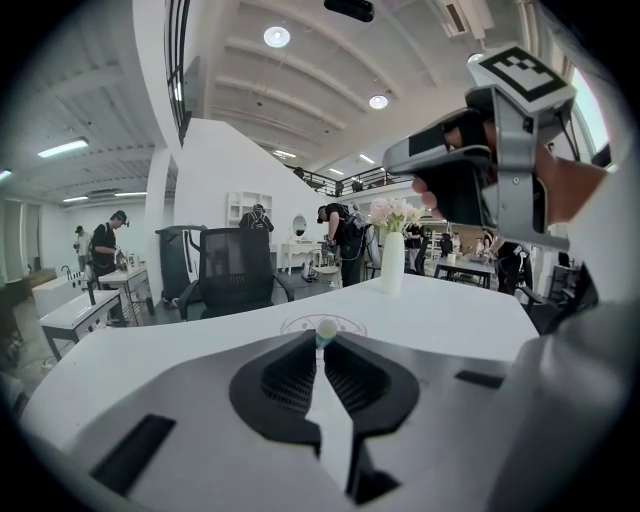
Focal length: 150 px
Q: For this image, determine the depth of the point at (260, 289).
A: Depth: 102.2 cm.
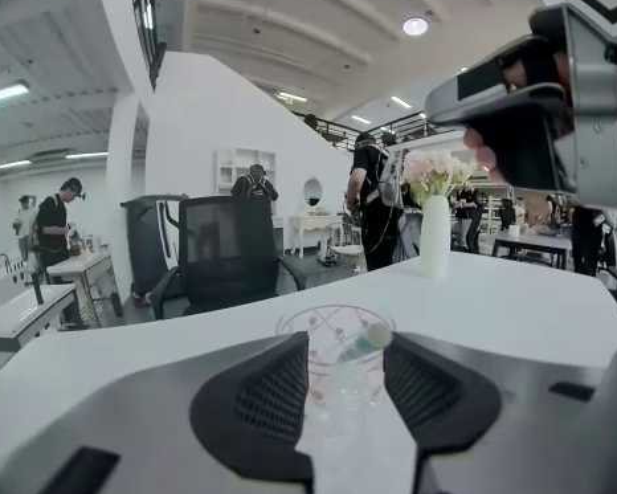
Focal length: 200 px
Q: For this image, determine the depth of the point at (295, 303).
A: Depth: 39.2 cm.
